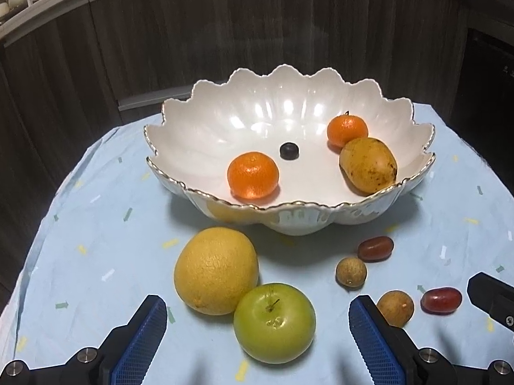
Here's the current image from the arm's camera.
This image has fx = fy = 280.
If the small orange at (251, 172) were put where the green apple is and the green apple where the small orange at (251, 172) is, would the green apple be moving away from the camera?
Yes.
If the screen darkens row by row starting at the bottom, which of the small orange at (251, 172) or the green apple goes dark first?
The green apple.
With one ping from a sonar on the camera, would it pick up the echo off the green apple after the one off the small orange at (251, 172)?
No.
